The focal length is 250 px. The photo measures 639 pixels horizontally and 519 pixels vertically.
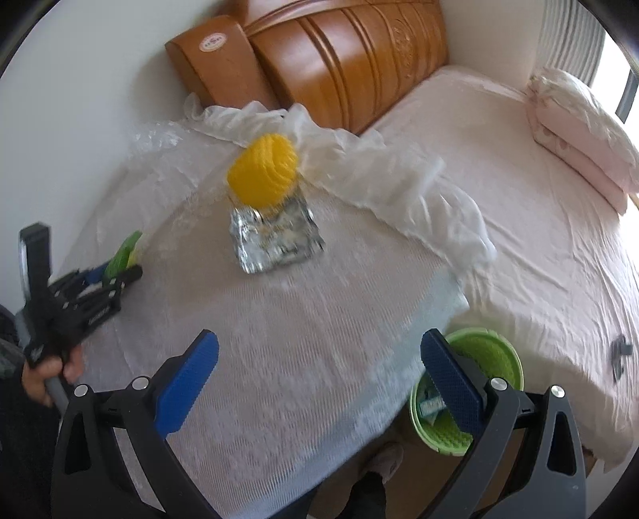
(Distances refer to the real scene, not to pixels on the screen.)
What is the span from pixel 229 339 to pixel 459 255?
8.63 inches

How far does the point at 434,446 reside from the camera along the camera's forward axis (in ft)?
1.092

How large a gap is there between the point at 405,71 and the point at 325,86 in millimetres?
503

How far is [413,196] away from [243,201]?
0.555ft

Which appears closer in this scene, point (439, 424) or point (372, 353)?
point (372, 353)

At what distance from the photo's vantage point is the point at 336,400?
0.166 meters

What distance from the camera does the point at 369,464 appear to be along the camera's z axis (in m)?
0.719

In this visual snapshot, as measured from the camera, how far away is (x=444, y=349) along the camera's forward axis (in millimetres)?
87

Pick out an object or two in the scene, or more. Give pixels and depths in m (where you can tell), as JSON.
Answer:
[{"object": "pink bed", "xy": [538, 239]}, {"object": "wooden headboard", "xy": [340, 60], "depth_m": 0.481}, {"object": "green trash bin", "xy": [499, 359], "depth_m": 0.416}, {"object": "crumpled silver foil wrapper", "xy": [273, 238], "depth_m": 0.232}, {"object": "yellow mesh scrubber ball", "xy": [263, 169]}, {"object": "white cloth", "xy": [380, 179], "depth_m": 0.228}]

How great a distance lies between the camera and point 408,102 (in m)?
0.784

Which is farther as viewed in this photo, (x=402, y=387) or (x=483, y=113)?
(x=483, y=113)

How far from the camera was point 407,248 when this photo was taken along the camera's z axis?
0.682 ft

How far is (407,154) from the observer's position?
22.1 centimetres

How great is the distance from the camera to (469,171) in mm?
609

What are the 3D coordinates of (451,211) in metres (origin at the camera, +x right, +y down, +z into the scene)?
(0.125, -0.049, 0.207)

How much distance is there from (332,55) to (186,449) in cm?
78.2

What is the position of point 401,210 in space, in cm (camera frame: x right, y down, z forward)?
(7.6, -4.8, 21.6)

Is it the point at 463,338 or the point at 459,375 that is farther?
the point at 463,338
